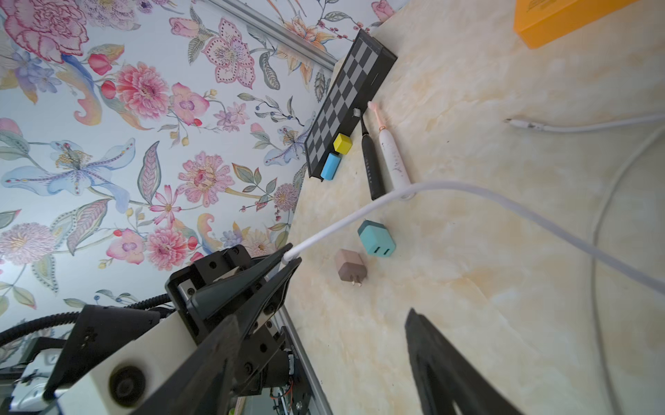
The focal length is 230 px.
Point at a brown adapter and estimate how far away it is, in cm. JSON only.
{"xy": [351, 269], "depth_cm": 36.6}
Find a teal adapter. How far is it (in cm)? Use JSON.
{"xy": [376, 238], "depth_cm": 32.5}
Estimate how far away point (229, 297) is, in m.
0.16
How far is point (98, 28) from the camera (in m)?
0.57
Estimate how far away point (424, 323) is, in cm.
9.1
